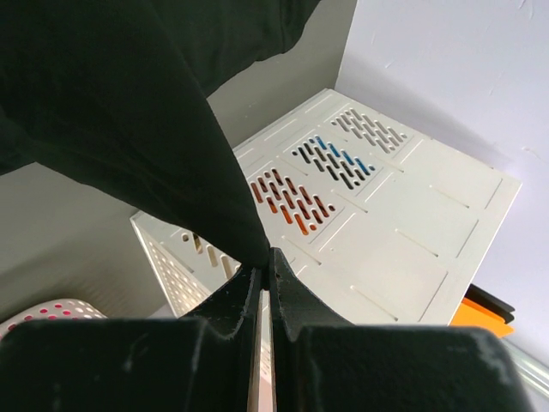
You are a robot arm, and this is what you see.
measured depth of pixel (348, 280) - 29.1 cm
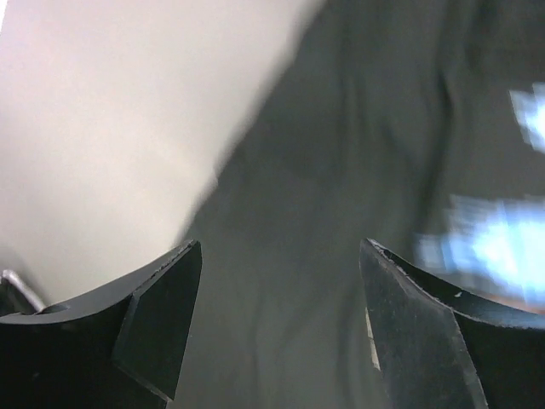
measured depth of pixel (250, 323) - 24.7 cm
